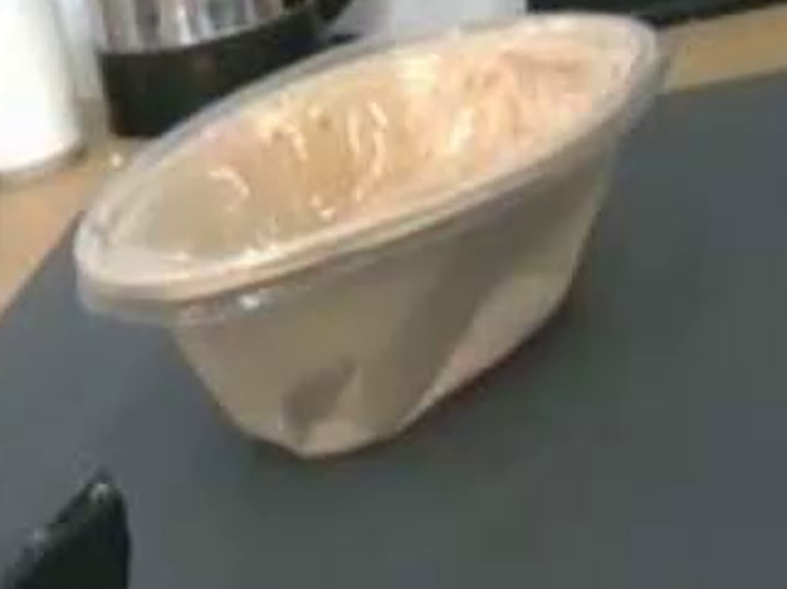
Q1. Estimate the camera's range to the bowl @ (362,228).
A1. Close to 12.0 in.

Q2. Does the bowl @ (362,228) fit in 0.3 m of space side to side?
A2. yes

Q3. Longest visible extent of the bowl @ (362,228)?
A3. Roughly 7.2 in at its longest.

